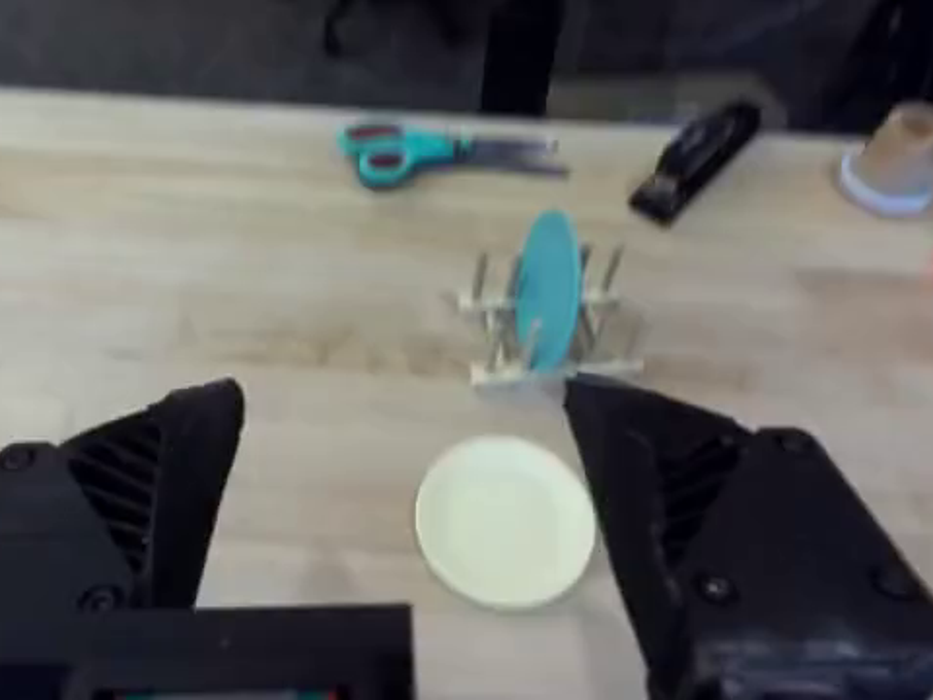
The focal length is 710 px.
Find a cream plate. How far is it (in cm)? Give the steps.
Location: (504, 524)
Endpoints: (506, 436), (506, 611)
Apparent size = 611 - 436 = 175 px
True size ~ 11.5 cm
Depth = focal length * true size / apparent size = 710 * 11.5 / 175 = 46.7 cm
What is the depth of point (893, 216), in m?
0.633
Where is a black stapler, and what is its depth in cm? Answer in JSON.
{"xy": [698, 158], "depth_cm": 60.0}
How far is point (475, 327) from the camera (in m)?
0.554
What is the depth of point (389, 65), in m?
2.294
